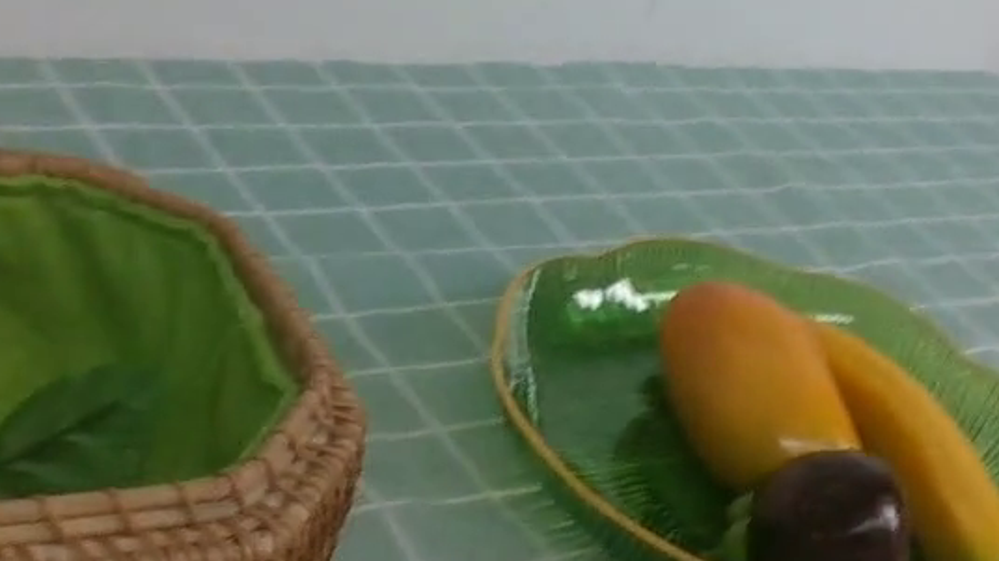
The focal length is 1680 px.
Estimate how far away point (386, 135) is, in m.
0.82
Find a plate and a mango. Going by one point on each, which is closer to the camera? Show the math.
Plate: at (580, 301), depth ≈ 68.5 cm
Mango: at (753, 397), depth ≈ 61.1 cm
Comparison: 61.1 < 68.5
Closer to the camera: mango
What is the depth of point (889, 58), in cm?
114.0
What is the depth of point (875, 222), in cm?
91.4
